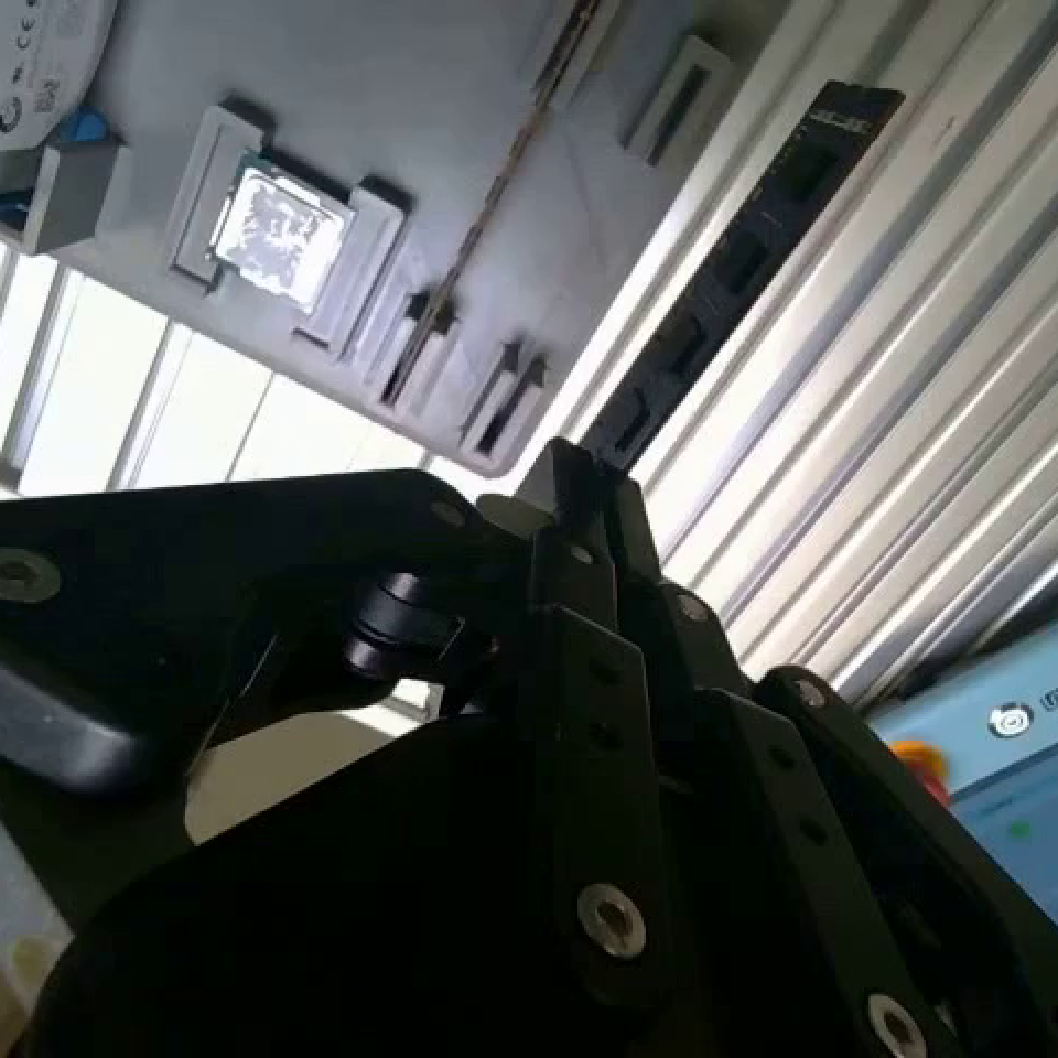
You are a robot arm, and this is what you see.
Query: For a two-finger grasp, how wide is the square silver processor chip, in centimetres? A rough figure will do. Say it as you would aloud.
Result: three centimetres
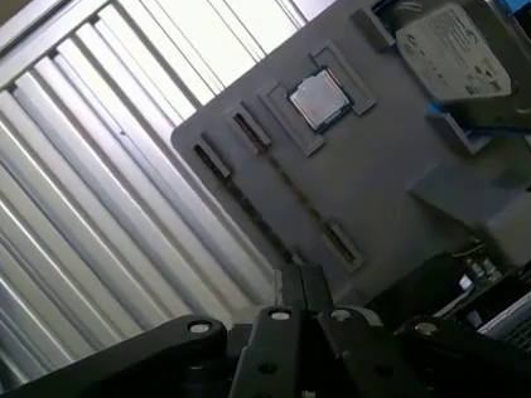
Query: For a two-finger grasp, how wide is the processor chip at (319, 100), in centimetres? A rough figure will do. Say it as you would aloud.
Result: three centimetres
